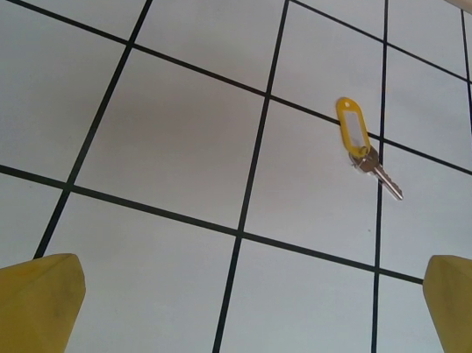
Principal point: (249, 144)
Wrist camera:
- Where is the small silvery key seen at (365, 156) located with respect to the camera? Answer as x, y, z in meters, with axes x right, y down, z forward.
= [0.083, 0.008, 0.247]
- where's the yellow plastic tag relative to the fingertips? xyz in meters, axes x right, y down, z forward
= [0.077, -0.059, 0.178]
